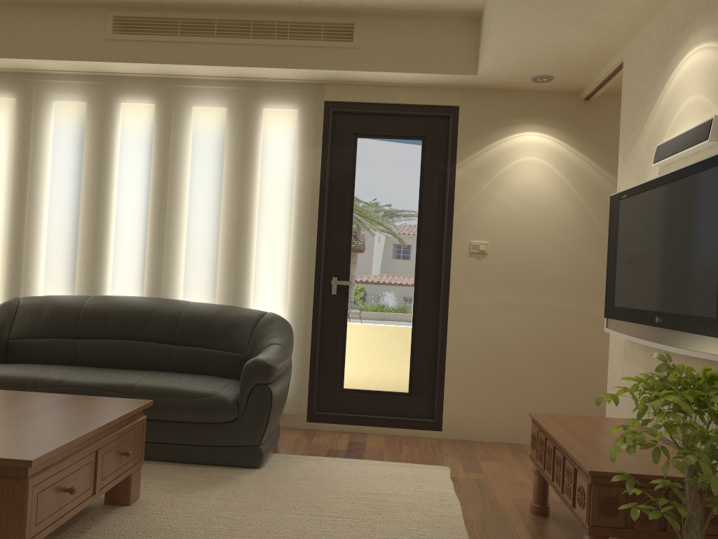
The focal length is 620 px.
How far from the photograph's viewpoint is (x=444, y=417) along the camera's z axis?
15.1 ft

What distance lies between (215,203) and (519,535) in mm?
3108

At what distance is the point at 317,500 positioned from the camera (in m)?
3.17

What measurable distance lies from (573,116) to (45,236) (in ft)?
13.4

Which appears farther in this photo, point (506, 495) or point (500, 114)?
point (500, 114)

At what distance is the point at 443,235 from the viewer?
4.62 metres

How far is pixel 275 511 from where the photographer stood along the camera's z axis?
299cm

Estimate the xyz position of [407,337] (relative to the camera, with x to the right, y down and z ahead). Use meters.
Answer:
(0.36, 0.51, 4.68)

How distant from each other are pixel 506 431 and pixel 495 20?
2.82 meters

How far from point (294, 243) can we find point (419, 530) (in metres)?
2.41

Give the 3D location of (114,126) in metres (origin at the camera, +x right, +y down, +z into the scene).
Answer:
(-1.87, -1.09, 4.76)

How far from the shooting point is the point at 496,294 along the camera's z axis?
459 cm

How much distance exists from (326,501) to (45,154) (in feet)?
11.3

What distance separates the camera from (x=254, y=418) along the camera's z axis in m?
3.62

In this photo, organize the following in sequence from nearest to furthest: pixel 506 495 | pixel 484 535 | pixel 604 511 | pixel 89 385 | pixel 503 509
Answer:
1. pixel 604 511
2. pixel 484 535
3. pixel 503 509
4. pixel 506 495
5. pixel 89 385

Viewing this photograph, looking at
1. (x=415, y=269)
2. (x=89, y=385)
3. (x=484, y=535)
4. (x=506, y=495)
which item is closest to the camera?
(x=484, y=535)

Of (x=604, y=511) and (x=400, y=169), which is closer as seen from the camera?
(x=604, y=511)

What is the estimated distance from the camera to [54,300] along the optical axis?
4444 millimetres

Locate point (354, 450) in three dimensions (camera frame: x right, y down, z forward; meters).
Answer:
(-0.03, 1.21, 4.15)

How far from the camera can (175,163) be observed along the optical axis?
4729 mm

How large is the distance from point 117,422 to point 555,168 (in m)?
3.43

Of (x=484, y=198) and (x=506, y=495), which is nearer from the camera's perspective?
(x=506, y=495)

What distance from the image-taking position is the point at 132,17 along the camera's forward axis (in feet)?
14.7
